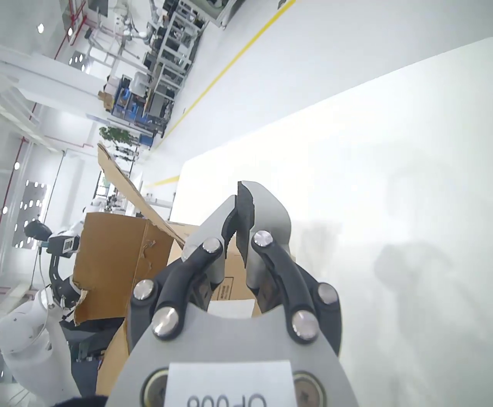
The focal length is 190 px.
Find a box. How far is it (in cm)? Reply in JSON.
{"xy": [115, 250], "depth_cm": 39.8}
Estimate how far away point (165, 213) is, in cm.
317.6
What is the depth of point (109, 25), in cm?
461.8
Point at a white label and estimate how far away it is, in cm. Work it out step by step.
Pixel: (229, 379)
Opposite edges: (166, 383), (294, 383)
Size in pixels = 294 − 166 = 128 px
Real size ≈ 3.5 cm
Depth = focal length × real size / size in pixels = 190 × 3.5 / 128 = 5.2 cm
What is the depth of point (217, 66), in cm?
269.9
